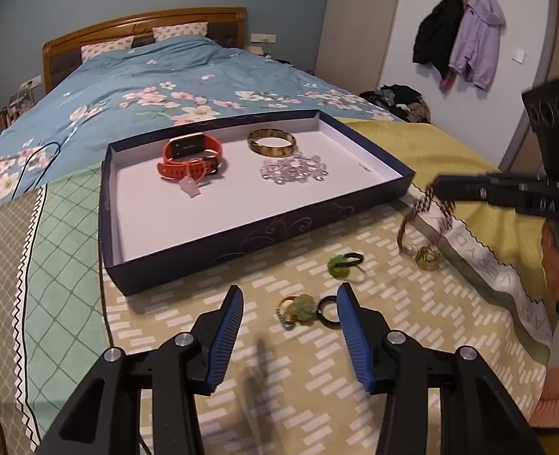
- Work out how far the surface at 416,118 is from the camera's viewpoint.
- Around 1417 mm.
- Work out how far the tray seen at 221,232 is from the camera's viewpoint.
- Around 155 mm.
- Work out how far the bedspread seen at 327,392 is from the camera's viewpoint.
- Around 119 mm.
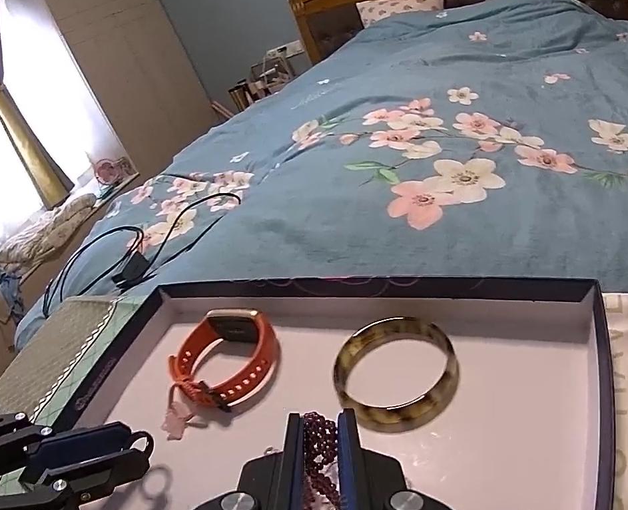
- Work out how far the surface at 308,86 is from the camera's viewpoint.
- Around 1379 mm.
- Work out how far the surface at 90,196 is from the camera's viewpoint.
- Around 2143 mm.
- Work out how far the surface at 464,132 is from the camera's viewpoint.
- Around 590 mm.
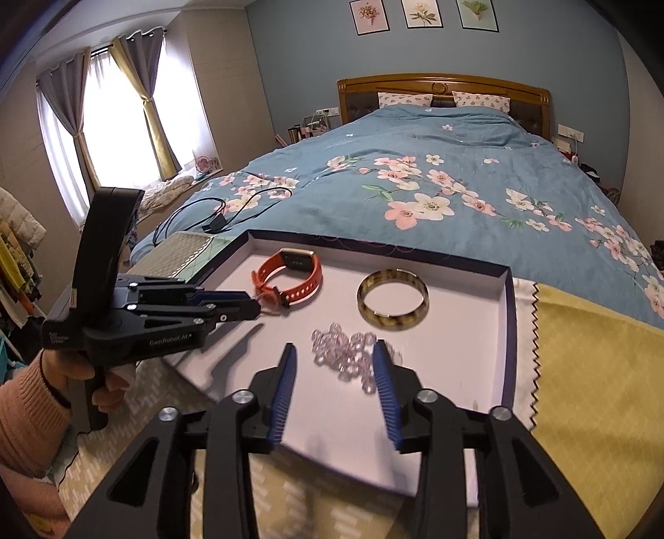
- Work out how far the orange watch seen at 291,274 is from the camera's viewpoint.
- Around 272 mm.
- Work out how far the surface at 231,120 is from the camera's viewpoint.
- Around 2001 mm.
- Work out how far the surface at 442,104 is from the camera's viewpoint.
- Around 1423 mm.
